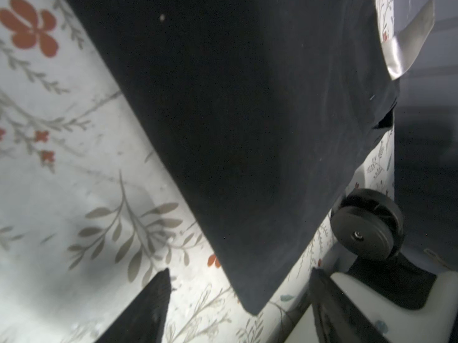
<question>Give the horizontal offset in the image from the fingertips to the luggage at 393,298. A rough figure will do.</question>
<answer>Right 14 cm</answer>
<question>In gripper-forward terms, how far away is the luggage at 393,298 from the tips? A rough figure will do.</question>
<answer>5 cm</answer>
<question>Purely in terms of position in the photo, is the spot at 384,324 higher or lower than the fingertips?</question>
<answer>Lower</answer>
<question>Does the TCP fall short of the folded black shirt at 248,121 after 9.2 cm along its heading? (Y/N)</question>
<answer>N</answer>
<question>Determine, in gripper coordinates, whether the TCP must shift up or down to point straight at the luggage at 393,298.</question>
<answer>Down</answer>
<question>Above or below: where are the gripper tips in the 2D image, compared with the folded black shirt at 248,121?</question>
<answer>Below</answer>
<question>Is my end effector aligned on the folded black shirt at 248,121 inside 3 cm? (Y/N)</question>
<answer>N</answer>
